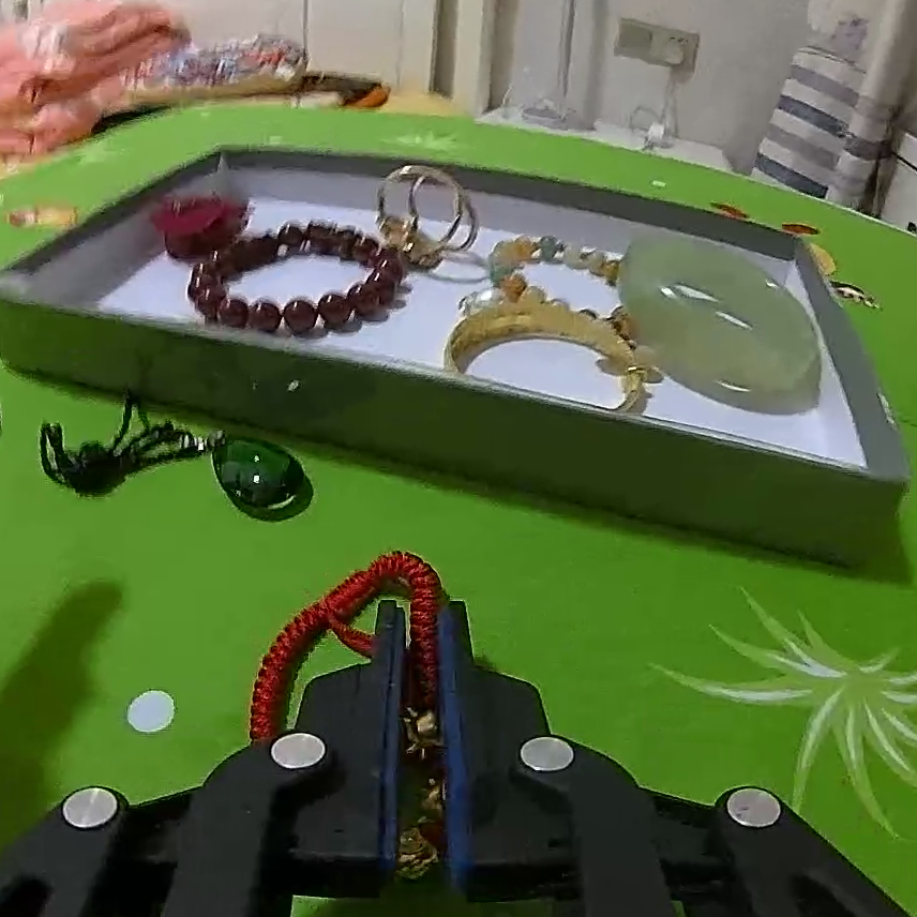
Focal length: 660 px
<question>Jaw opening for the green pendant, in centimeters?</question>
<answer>Somewhere near 1.9 centimeters.</answer>
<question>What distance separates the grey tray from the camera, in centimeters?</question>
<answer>Roughly 16.1 centimeters.</answer>
